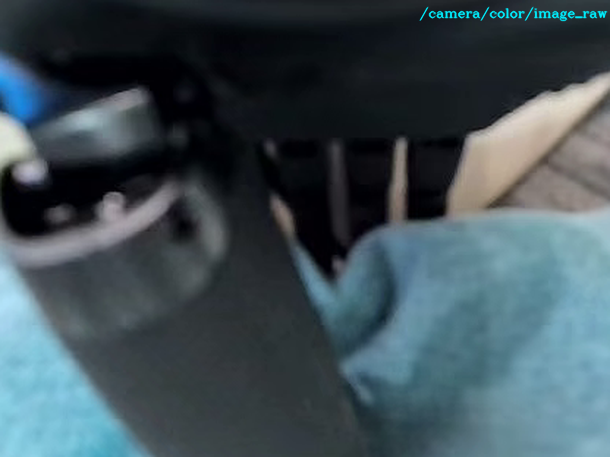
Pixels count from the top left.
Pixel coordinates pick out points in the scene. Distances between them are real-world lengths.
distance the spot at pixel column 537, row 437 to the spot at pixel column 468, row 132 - 0.065m
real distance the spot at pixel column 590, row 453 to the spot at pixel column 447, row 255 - 0.051m
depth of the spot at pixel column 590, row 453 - 0.087m
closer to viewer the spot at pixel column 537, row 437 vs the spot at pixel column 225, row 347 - the spot at pixel column 225, row 347
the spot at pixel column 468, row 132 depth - 0.073m
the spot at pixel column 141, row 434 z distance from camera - 0.070m
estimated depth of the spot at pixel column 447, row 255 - 0.096m
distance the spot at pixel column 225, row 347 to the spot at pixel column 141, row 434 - 0.021m
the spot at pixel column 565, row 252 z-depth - 0.092m
